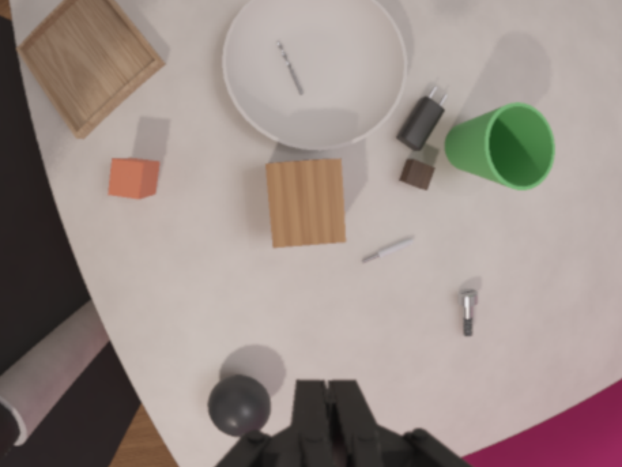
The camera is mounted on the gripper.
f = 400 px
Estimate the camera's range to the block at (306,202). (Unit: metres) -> 0.311 m
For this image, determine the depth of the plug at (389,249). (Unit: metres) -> 0.380 m
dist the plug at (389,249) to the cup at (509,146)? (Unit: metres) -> 0.153 m
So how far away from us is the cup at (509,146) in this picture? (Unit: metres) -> 0.331 m
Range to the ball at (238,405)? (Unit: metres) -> 0.344 m
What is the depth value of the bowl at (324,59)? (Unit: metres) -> 0.346 m
